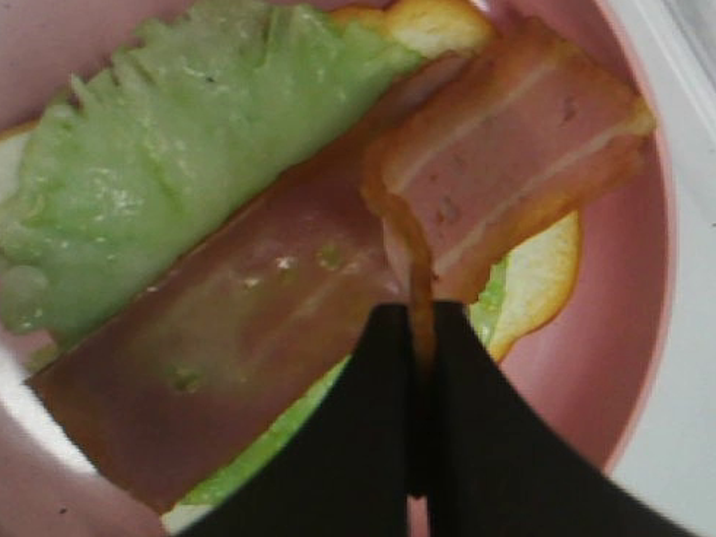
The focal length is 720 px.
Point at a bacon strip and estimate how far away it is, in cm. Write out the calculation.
Pixel: (537, 129)
Edge pixels: (443, 88), (550, 223)
Size in pixels = sqrt((550 - 443)**2 + (223 - 88)**2) = 172 px
Actual size ~ 4.0 cm
Depth = focal length * actual size / size in pixels = 720 * 4.0 / 172 = 16.7 cm
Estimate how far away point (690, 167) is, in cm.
23.0
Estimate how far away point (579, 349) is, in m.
0.20
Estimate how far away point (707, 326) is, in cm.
23.3
